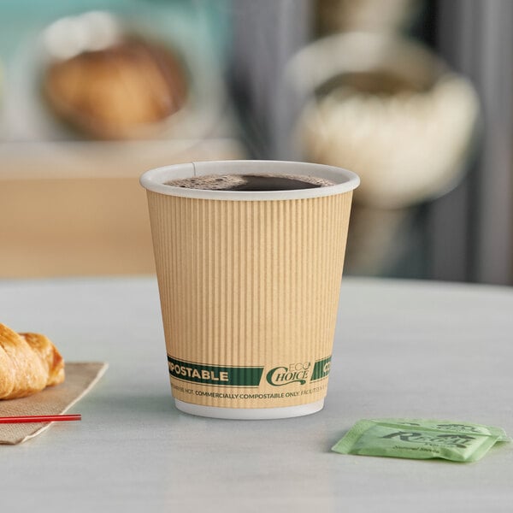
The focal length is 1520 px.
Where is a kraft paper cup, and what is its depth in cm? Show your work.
Pixel: (248, 286)
Edges: (248, 161), (250, 417)
Apparent span = sqrt((250 - 248)^2 + (417 - 161)^2) = 256 px
Physical span: about 10.2 cm
Depth = focal length * physical span / apparent span = 1520 * 10.2 / 256 = 60.6 cm
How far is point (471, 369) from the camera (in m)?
0.69
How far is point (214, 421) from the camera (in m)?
0.61
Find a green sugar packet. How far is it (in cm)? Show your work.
Pixel: (421, 439)
Edges: (340, 439), (510, 439)
Apparent span = 510 - 340 = 170 px
Physical span: about 6.4 cm
Depth = focal length * physical span / apparent span = 1520 * 6.4 / 170 = 57.2 cm
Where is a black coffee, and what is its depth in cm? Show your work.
Pixel: (251, 183)
Edges: (166, 183), (333, 183)
Apparent span = 333 - 166 = 167 px
Physical span: about 6.9 cm
Depth = focal length * physical span / apparent span = 1520 * 6.9 / 167 = 62.8 cm
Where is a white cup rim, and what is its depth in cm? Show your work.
Pixel: (249, 167)
Edges: (141, 179), (358, 179)
Apparent span = 358 - 141 = 217 px
Physical span: about 9.1 cm
Depth = focal length * physical span / apparent span = 1520 * 9.1 / 217 = 63.7 cm
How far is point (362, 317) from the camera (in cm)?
79.8
